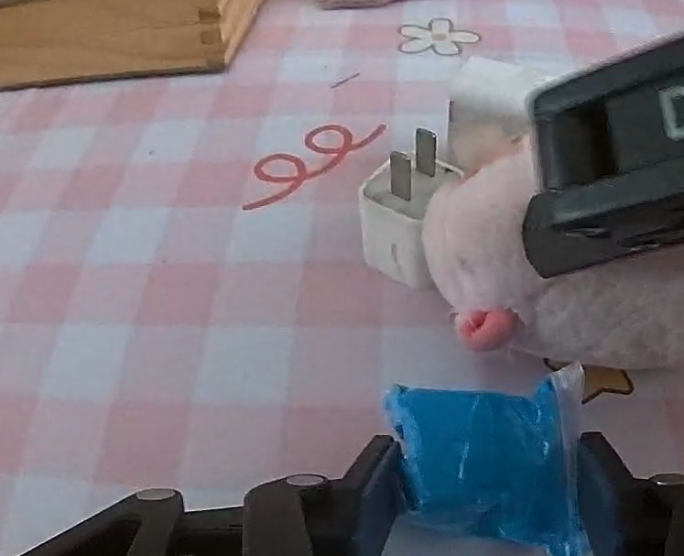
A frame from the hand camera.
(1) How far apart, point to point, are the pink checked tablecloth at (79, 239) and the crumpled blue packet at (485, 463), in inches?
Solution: 6.9 in
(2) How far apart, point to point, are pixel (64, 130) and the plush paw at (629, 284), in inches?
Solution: 9.9 in
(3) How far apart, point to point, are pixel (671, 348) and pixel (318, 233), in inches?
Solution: 4.9 in
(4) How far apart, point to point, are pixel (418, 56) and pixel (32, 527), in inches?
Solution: 9.8 in
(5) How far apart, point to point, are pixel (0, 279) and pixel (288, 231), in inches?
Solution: 4.4 in
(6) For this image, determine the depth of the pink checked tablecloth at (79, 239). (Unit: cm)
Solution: 24.1 cm
